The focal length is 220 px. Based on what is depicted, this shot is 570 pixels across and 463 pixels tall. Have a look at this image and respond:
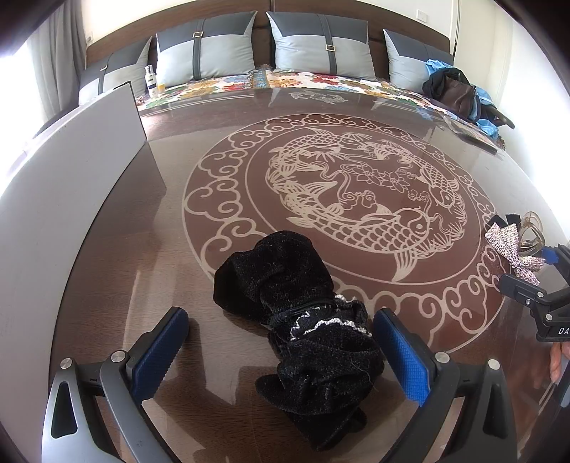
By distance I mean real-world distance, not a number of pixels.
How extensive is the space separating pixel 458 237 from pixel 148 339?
0.23 metres

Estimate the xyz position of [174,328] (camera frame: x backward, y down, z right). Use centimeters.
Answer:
(-9.1, 3.9, -5.0)

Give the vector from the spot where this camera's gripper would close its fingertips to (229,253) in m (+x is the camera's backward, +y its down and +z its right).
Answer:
(-0.007, -0.030, -0.031)

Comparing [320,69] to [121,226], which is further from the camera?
[320,69]

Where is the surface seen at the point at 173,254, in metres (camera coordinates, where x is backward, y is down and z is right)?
(-0.137, 0.005, -0.072)

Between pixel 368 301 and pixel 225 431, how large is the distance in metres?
0.11

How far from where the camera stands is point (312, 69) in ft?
2.69

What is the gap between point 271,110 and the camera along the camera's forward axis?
0.29 metres

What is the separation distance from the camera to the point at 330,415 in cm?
6.2

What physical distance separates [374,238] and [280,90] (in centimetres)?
39.5

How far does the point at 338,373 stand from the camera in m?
0.07

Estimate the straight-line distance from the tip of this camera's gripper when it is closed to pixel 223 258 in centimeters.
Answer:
4.5

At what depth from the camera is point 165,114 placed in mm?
321

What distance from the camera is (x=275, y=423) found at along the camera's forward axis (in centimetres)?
8.0

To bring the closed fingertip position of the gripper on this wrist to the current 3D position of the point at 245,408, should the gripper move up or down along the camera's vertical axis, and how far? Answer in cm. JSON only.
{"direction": "down", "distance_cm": 4.4}

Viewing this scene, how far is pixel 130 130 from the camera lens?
0.20 m

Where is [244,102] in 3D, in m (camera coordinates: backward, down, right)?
(-0.323, -0.256, -0.062)

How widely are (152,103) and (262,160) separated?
0.82 metres

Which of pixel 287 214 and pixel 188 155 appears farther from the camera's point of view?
pixel 188 155

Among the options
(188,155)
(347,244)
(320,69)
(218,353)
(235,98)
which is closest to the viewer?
(218,353)

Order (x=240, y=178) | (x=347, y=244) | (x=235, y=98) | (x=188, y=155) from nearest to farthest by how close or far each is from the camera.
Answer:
1. (x=347, y=244)
2. (x=240, y=178)
3. (x=188, y=155)
4. (x=235, y=98)

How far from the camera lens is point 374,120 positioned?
28.6 centimetres

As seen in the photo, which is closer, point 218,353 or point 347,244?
point 218,353

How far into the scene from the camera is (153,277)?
0.414 feet

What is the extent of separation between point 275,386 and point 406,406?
7.6 centimetres

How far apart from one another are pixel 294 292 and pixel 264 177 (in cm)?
12.5

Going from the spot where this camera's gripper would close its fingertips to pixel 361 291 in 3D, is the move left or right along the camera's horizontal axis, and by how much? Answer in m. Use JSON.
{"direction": "right", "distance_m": 0.049}
